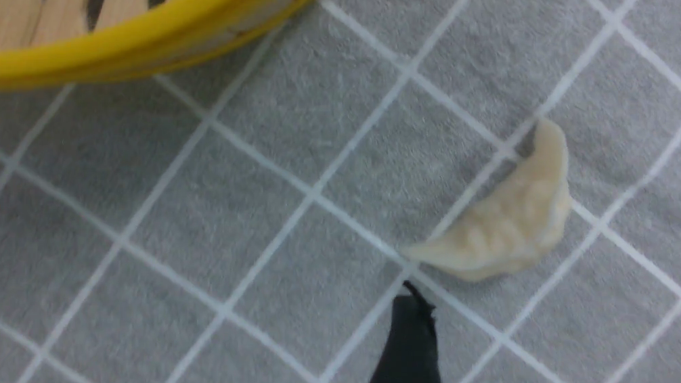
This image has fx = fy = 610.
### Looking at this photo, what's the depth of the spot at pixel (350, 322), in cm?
roughly 19.5 centimeters

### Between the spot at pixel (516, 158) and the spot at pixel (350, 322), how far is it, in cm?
roughly 7.3 centimeters

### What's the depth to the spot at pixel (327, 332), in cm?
roughly 19.6 centimeters

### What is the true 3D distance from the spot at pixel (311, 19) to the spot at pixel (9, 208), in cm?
roughly 10.8 centimeters

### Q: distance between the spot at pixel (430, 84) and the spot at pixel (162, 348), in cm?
roughly 11.8 centimeters

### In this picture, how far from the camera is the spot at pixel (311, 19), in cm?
roughly 18.2 centimeters

